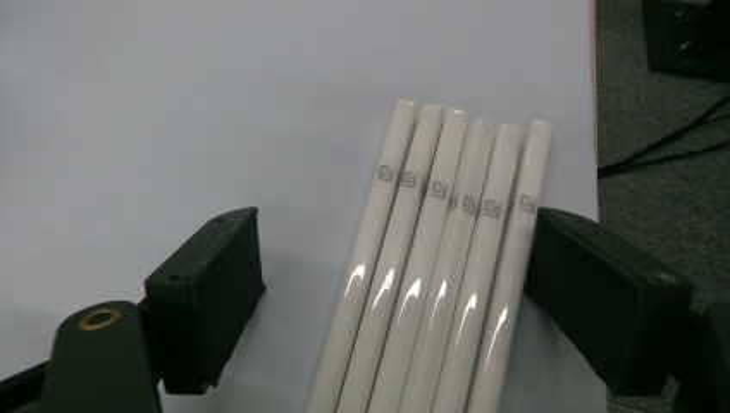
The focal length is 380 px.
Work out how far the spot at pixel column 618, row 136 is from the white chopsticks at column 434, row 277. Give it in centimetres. About 103.8cm
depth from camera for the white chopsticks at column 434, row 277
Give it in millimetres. About 98mm
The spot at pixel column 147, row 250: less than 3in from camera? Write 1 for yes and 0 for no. 0
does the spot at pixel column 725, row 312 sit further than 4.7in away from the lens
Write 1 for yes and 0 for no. 0
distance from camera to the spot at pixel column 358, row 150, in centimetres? About 12.3cm
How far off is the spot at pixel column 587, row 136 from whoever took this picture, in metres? About 0.124m
